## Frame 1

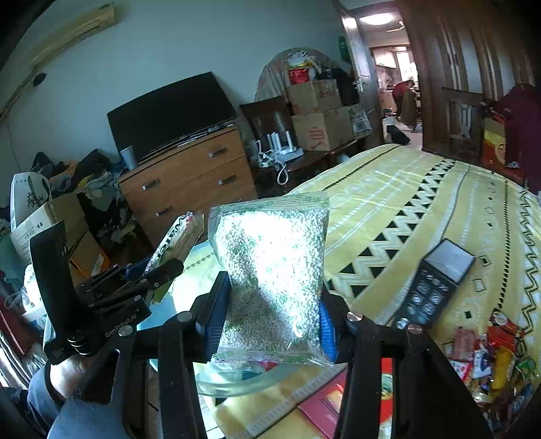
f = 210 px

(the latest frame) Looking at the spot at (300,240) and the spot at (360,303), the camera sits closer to the spot at (300,240).
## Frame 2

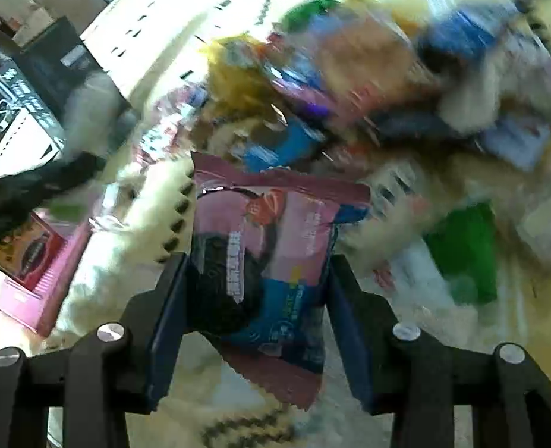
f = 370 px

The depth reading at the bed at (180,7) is 64.9 centimetres.
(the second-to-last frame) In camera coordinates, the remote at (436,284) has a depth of 20.7 centimetres.
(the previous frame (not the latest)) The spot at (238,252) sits 11.3 centimetres from the camera.
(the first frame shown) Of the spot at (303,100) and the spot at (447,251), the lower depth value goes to the spot at (447,251).
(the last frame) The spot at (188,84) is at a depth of 41.6 centimetres.
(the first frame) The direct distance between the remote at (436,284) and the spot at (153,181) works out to 122.9 centimetres.
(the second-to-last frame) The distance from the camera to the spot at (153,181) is 100.8 centimetres.
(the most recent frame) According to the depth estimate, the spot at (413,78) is 17.8 centimetres from the camera.
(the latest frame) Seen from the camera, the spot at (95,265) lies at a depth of 33.1 centimetres.
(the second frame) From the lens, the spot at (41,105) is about 35.7 centimetres away.
